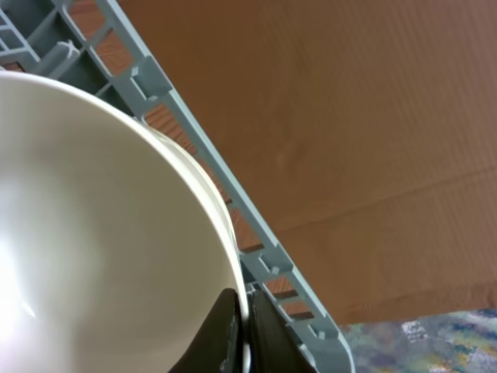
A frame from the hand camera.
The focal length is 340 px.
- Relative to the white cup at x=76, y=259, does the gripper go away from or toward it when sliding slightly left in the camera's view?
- Toward.
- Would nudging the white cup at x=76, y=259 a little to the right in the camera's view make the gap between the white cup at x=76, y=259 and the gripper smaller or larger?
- Smaller.
